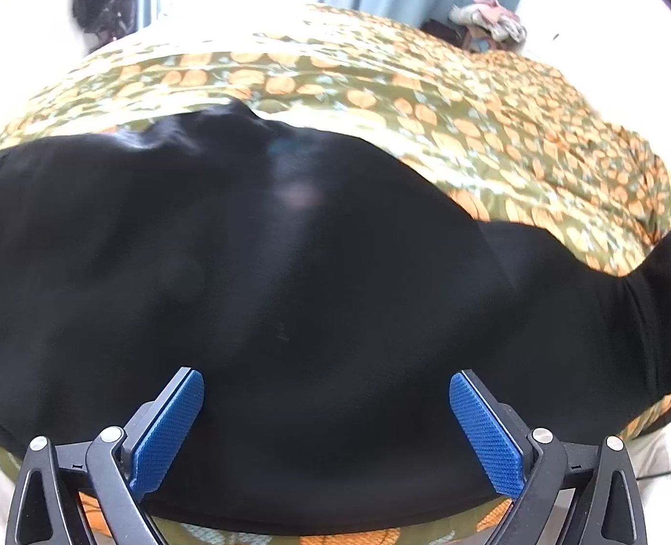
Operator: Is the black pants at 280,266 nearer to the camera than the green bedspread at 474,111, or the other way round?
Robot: the black pants
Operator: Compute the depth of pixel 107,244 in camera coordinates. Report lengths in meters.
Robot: 0.115 m
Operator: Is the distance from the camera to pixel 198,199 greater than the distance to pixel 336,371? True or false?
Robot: true
